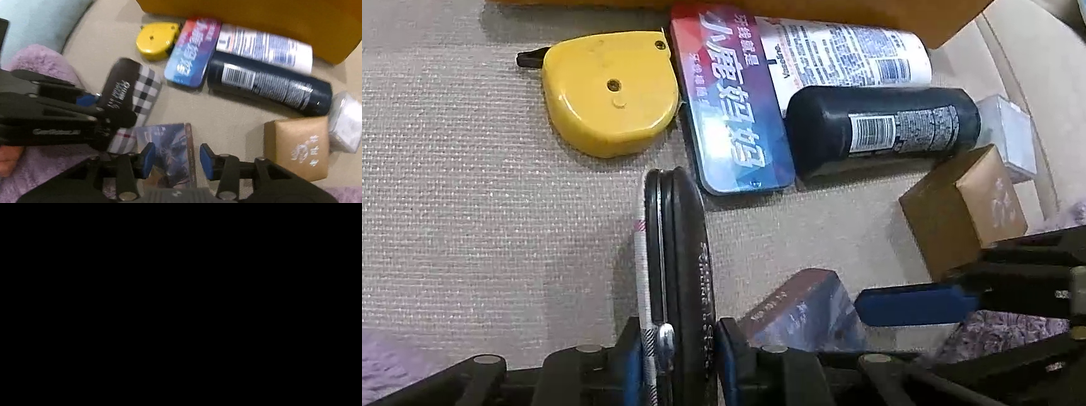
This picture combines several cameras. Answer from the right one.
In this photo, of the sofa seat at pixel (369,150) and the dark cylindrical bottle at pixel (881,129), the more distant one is the dark cylindrical bottle.
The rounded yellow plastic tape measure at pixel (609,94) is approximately 5.7 cm in width.
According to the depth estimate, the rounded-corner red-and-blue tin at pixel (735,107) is 21.5 cm from the camera.
